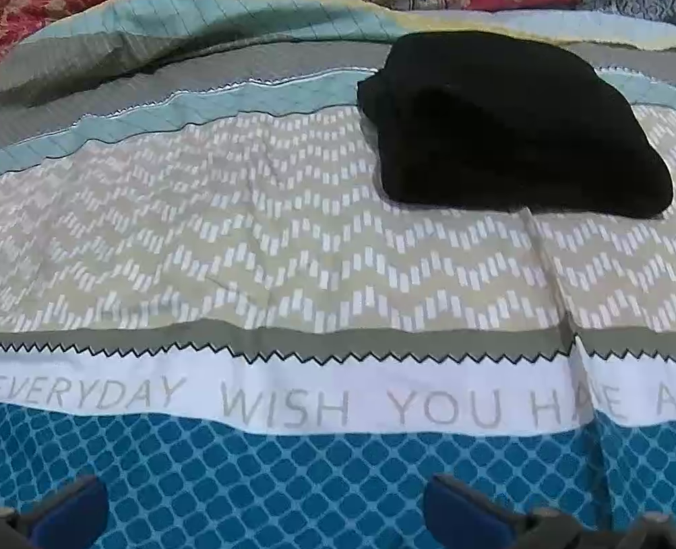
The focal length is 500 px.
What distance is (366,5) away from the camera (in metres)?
0.567

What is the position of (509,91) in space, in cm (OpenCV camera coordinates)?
(11.8, -12.7, 31.3)

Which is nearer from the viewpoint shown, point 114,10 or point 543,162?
point 543,162

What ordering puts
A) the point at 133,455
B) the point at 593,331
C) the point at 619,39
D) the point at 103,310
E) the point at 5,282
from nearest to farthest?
1. the point at 133,455
2. the point at 593,331
3. the point at 103,310
4. the point at 5,282
5. the point at 619,39

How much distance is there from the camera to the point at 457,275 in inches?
11.00

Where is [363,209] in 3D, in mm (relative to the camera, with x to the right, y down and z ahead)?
(17, -42, 326)

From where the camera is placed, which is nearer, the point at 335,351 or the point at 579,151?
the point at 335,351

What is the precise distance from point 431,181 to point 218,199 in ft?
0.482

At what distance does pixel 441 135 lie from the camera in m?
0.300

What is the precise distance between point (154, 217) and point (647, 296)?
328 millimetres

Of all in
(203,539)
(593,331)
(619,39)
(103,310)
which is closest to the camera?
(203,539)

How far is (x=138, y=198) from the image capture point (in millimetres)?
373

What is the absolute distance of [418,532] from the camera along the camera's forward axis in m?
0.176

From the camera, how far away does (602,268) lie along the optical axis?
27.3cm

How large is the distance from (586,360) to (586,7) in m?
0.654

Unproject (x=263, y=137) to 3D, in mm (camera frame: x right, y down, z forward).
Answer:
(-61, -118, 415)

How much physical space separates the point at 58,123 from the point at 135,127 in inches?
6.64

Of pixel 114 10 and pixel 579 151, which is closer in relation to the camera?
pixel 579 151

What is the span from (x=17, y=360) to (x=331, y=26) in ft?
1.687

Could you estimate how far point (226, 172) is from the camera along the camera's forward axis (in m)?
0.375

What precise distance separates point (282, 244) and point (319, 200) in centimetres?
5.0

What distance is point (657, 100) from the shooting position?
0.414m

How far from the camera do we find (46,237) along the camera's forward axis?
358mm
